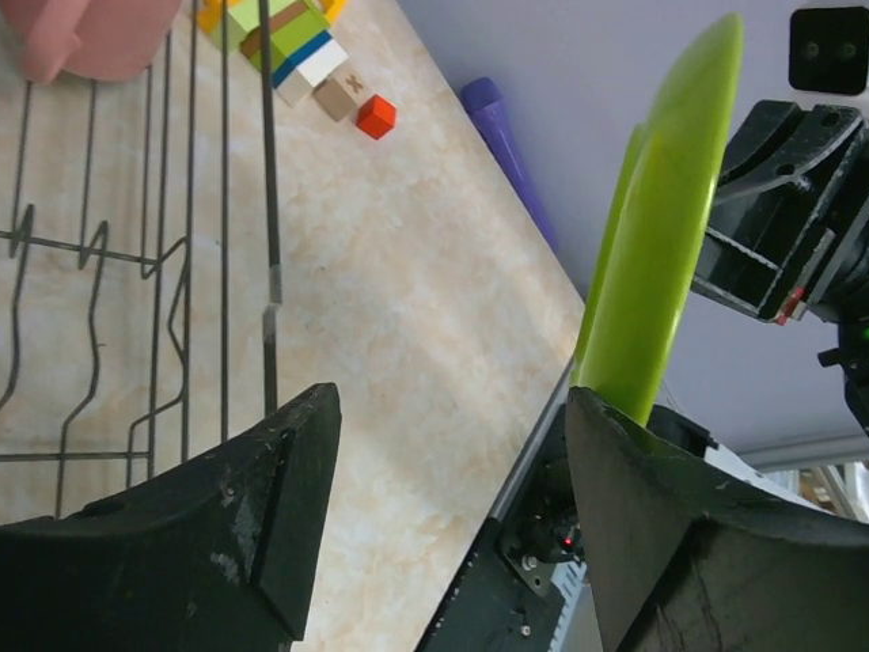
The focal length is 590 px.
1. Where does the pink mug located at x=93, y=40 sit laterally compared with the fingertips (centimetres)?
left by 19.1
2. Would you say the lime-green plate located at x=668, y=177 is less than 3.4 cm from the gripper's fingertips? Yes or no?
No
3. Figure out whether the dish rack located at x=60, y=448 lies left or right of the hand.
left
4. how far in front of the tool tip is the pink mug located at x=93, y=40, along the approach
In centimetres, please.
23.6
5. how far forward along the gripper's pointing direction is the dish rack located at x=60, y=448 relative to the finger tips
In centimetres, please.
6.1
